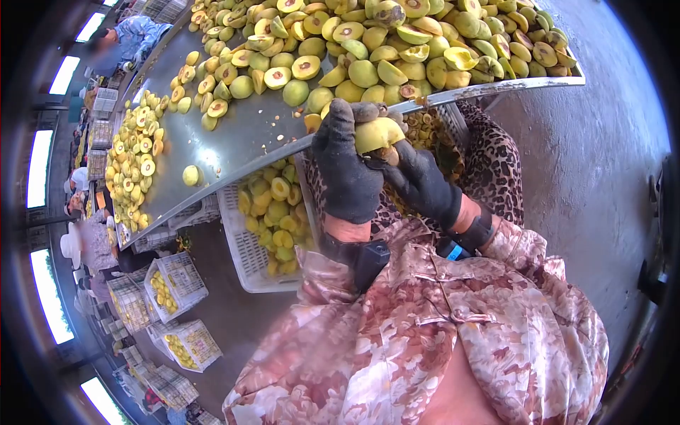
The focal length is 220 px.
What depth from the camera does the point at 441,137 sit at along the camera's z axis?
0.60 m

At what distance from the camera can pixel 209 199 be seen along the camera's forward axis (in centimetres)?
74.8

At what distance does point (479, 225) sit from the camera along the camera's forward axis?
0.861ft

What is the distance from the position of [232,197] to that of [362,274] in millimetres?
650

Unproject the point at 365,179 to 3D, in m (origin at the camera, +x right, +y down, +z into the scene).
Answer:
(0.023, -0.034, 0.241)

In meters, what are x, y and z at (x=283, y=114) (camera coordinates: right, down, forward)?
(-0.146, -0.226, 0.467)

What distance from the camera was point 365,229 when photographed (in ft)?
0.92

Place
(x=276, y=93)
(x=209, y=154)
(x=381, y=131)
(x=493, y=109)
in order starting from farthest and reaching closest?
1. (x=493, y=109)
2. (x=209, y=154)
3. (x=276, y=93)
4. (x=381, y=131)

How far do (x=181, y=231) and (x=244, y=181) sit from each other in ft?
2.67

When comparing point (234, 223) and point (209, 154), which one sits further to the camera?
point (234, 223)

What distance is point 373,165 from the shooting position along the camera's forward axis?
246mm

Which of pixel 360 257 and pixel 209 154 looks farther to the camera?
pixel 209 154

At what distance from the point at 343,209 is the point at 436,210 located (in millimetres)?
126

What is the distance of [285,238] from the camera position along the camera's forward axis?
2.382ft

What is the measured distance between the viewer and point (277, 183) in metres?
0.65

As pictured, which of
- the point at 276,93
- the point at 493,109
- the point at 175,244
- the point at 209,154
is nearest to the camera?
the point at 276,93

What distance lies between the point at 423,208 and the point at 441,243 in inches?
3.02

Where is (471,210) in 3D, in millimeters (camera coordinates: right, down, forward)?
(178, 1, 270)

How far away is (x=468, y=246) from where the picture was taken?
0.926 feet

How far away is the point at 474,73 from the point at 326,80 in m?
0.30

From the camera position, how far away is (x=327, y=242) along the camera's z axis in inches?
10.78

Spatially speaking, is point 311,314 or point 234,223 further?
point 234,223

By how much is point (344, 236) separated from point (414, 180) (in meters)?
0.11
